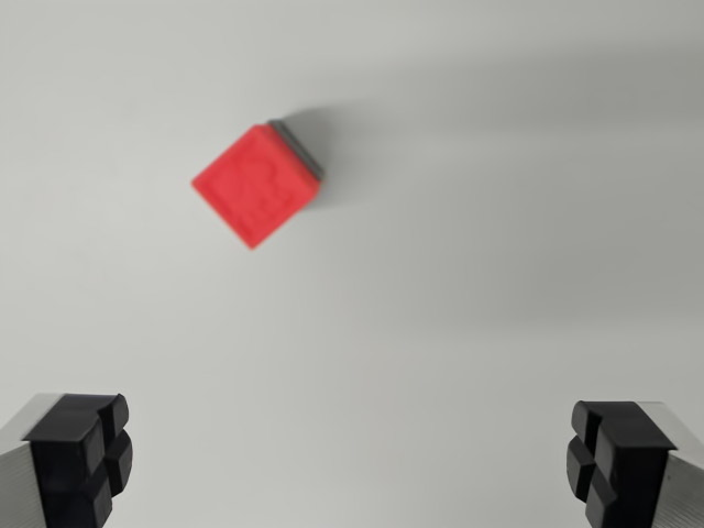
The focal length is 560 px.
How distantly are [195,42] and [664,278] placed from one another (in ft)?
1.345

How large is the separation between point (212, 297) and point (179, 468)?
0.541 ft

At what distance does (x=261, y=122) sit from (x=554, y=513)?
16.75 inches

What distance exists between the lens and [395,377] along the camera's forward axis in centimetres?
47.8

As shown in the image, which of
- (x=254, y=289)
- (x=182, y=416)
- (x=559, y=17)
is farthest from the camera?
(x=182, y=416)

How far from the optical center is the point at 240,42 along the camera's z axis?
0.414 m

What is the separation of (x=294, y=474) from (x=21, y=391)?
248 millimetres

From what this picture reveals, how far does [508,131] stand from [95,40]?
1.039ft

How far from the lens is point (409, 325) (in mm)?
467

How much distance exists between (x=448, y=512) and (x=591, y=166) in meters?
0.325

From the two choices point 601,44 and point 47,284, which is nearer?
point 601,44

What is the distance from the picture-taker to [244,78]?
420 mm

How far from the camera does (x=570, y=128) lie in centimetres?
42.6

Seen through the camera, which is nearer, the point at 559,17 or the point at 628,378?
the point at 559,17

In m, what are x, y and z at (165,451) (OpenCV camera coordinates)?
(-0.174, 0.165, 0.499)

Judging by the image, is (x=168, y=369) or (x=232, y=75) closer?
(x=232, y=75)

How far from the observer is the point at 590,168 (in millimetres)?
434

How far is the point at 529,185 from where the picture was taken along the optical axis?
437mm

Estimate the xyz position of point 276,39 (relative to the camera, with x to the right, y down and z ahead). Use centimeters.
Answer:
(-6.2, -16.8, 41.3)

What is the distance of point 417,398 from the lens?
483mm

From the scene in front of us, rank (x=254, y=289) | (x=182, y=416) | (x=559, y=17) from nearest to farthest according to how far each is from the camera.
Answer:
(x=559, y=17), (x=254, y=289), (x=182, y=416)

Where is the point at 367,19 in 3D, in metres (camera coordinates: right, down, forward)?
(0.005, -0.180, 0.409)

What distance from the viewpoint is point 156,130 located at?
43.1 cm
